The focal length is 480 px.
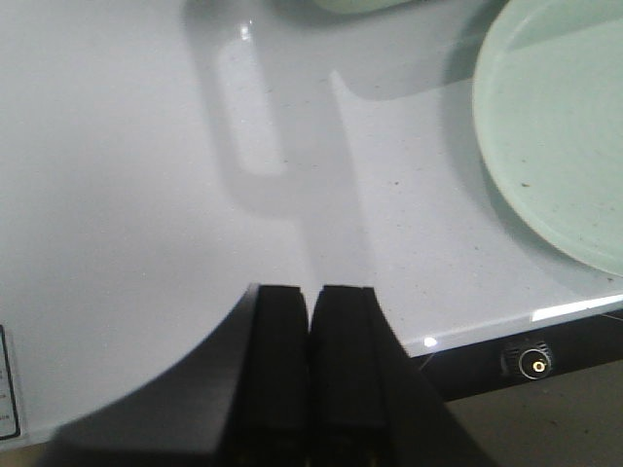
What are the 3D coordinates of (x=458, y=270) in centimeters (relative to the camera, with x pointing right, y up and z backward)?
(8.5, -3.4, -27.9)

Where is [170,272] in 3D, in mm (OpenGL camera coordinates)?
(-89, -38, -300)

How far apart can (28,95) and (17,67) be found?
0.92 inches

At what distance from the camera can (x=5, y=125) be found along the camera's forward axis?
12.78 inches

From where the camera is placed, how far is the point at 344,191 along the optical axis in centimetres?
29.3

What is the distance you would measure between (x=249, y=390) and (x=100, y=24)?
12.69 inches

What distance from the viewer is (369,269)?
0.286 metres

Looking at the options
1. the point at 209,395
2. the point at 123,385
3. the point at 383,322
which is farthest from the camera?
the point at 123,385

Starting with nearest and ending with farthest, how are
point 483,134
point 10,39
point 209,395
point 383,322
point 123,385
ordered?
point 209,395 → point 383,322 → point 483,134 → point 123,385 → point 10,39

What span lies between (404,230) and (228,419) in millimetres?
229

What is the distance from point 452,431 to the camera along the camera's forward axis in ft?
0.229

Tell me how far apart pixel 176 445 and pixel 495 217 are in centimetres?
25.2

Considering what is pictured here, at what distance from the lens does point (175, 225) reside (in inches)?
11.94

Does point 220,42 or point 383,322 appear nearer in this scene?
point 383,322

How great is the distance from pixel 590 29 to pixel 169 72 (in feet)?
0.845

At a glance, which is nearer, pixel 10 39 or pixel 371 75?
pixel 371 75

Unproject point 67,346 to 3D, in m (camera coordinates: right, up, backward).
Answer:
(-0.153, -0.085, -0.302)

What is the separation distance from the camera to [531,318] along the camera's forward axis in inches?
10.70

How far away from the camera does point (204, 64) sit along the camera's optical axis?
1.030 feet

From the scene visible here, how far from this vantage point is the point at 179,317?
29.6cm

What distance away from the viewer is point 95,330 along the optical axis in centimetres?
30.1

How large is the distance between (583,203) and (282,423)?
254 millimetres
